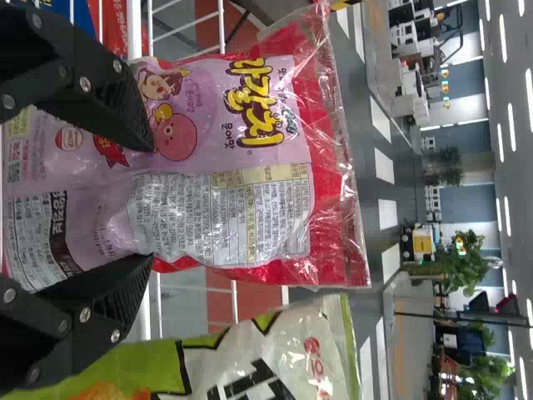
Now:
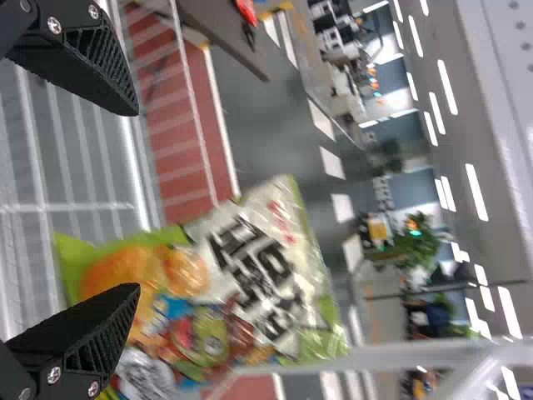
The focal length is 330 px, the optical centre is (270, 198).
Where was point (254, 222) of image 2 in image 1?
[280, 372]
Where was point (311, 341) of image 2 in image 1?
out of view
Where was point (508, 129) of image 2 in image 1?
out of view
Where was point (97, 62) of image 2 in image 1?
on the gripper
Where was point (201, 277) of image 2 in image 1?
out of view
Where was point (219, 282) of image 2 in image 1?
out of view
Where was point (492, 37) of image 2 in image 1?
out of view
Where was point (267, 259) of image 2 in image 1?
out of view
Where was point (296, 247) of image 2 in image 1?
out of view
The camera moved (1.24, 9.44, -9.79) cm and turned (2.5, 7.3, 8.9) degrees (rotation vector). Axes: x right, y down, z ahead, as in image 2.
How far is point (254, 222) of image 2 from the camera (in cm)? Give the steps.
Match in image 1: (280, 372)
Lens distortion: small
Corrected for the turn = (280, 372) rotated by (-2.5, -7.3, -8.9) degrees = (266, 390)
Parallax in y = 390 - 222 = 168 px
Pixels from centre = 390 - 198 = 192 px
Depth = (focal length * move down - pixels from centre * move ahead) / parallax = (330 * 9.44 - 192 * (-9.79)) / 168 = (3115.2 - (-1879.68)) / 168 = 4994.88 / 168 = 29.7 cm
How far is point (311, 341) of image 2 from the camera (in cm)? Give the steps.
Match in image 1: out of view, so can't triangulate
Depth by eye ≈ 28.3 cm
